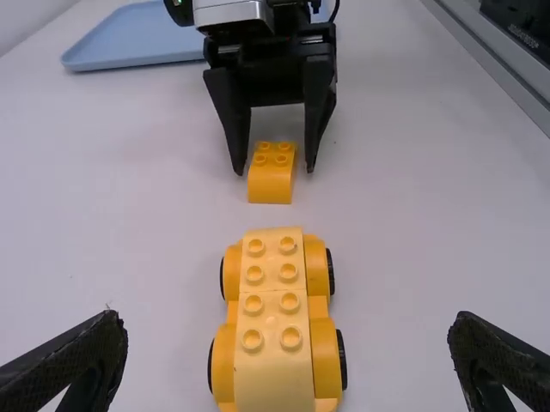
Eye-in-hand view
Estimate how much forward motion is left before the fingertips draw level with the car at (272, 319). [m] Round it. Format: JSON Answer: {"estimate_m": 0.04}
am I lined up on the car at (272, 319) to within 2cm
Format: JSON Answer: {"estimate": false}
